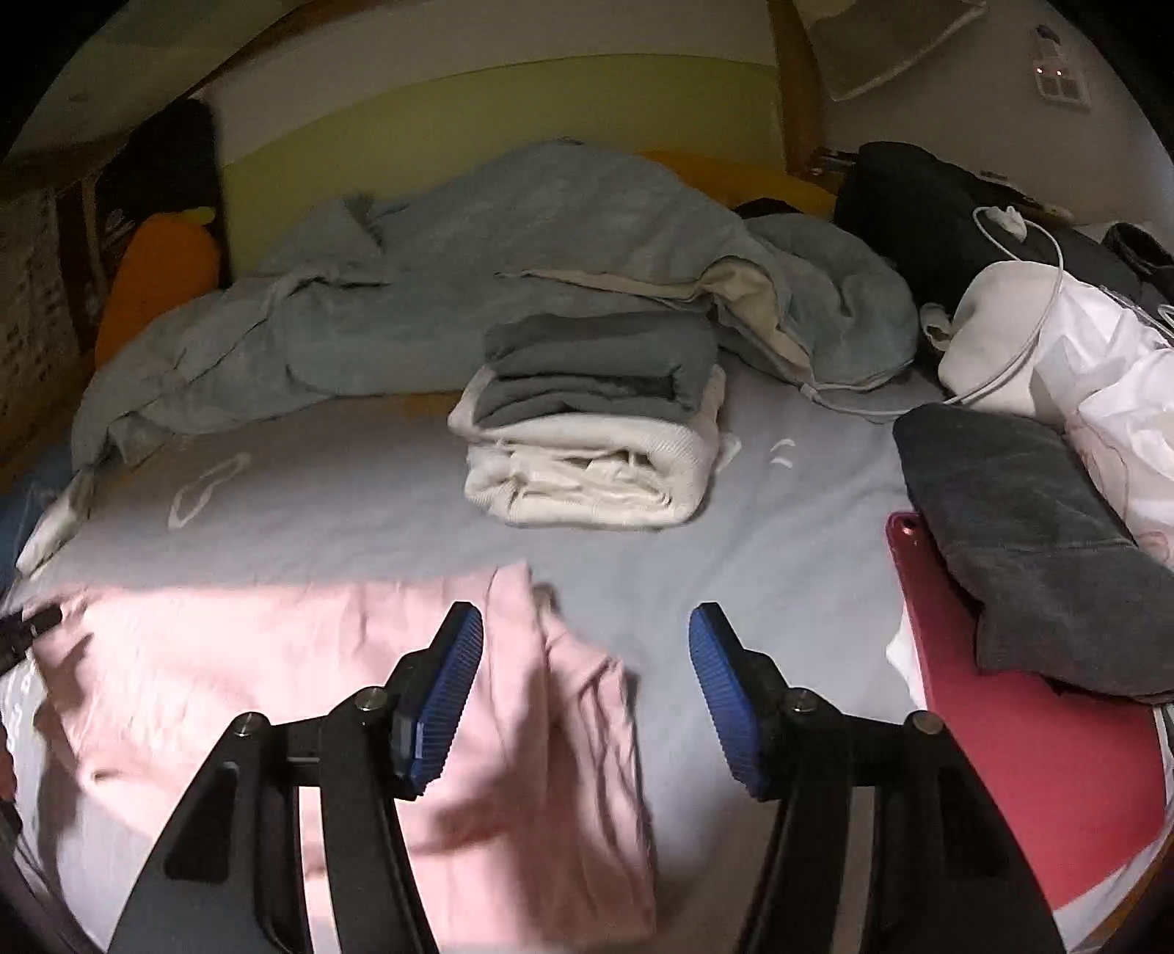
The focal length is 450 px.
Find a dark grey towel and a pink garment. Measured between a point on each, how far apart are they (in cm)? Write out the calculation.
Dark grey towel: at (646, 362), depth ≈ 24.1 cm
Pink garment: at (527, 803), depth ≈ 11.9 cm
Difference in the image plane ≈ 17.9 cm
Depth difference = 24.1 - 11.9 = 12.2 cm
Distance = sqrt(difference in the image plane^2 + depth difference^2) = sqrt(17.9^2 + 12.2^2) = 21.7 cm
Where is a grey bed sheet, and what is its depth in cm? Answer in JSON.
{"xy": [340, 488], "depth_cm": 34.1}
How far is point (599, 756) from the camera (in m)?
0.142
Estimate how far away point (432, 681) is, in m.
0.081
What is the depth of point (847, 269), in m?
0.401
